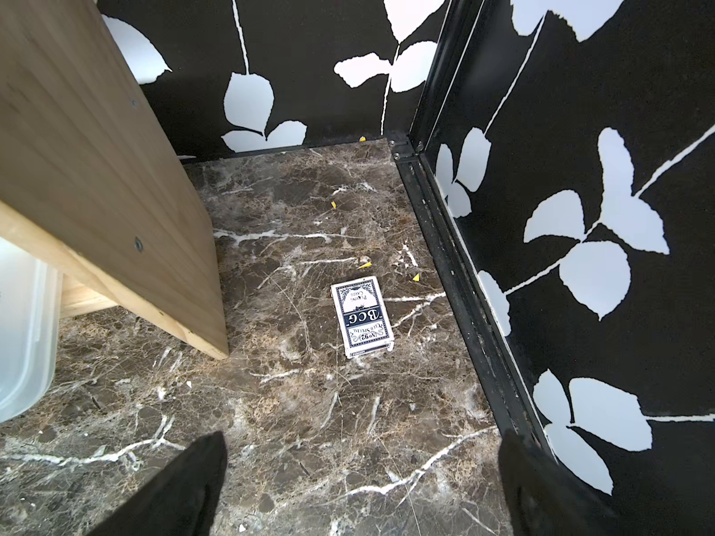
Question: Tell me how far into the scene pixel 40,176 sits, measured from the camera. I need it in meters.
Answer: It's 0.129 meters away.

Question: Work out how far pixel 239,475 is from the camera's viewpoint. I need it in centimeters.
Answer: Around 32.9 centimeters.

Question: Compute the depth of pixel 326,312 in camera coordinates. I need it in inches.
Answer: That's 16.4 inches.

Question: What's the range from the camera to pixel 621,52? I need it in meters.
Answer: I'd estimate 0.271 meters.

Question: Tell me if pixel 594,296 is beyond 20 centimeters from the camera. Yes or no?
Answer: yes

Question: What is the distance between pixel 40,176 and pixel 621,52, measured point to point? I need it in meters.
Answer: roughly 0.421 meters

